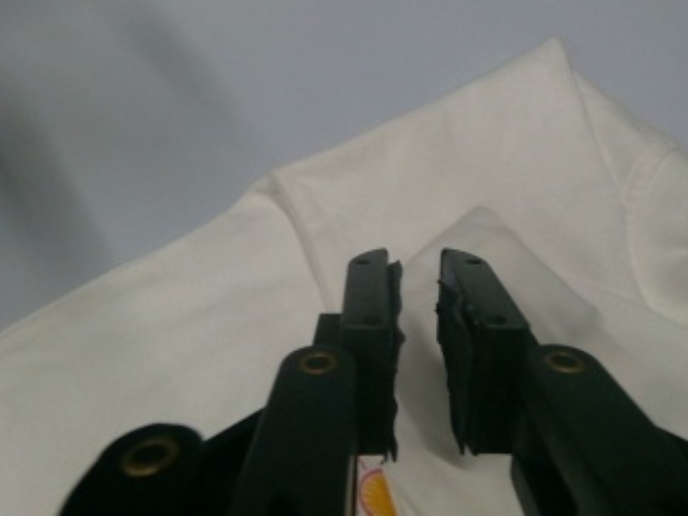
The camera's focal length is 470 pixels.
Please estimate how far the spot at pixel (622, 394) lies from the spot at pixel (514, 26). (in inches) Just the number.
7.7
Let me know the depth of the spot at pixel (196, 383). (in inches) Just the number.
6.4
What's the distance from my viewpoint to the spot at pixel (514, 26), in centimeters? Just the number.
20.7
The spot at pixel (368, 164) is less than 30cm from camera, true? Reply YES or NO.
YES
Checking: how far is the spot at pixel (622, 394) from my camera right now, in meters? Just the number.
0.061
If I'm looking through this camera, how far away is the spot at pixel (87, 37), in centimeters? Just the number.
23.4
